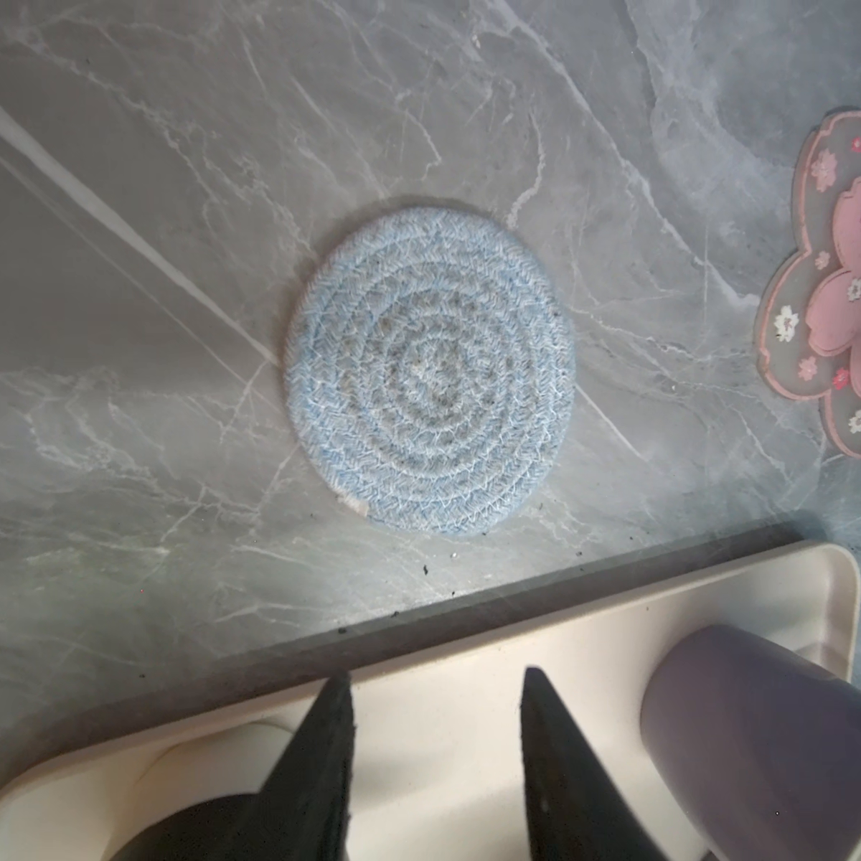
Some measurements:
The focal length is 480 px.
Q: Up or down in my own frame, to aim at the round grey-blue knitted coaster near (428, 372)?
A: Up
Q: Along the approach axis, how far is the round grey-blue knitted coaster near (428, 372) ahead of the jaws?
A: ~94 mm
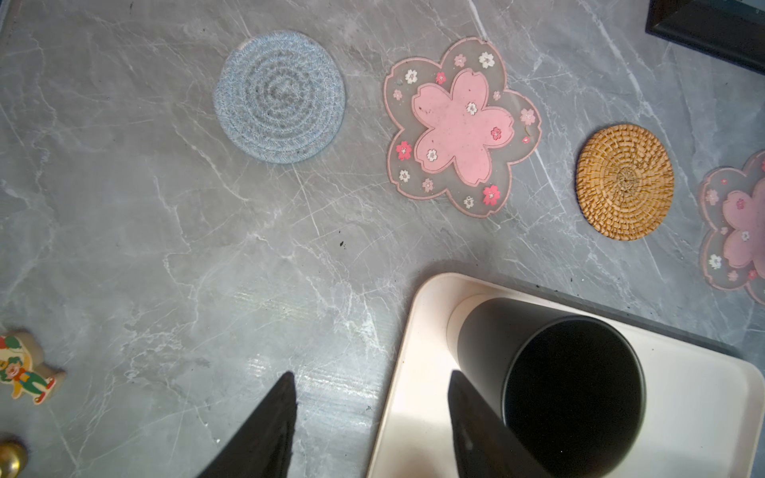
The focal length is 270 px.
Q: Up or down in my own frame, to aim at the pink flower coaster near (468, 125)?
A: Up
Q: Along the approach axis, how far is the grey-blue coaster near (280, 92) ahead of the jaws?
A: ~198 mm
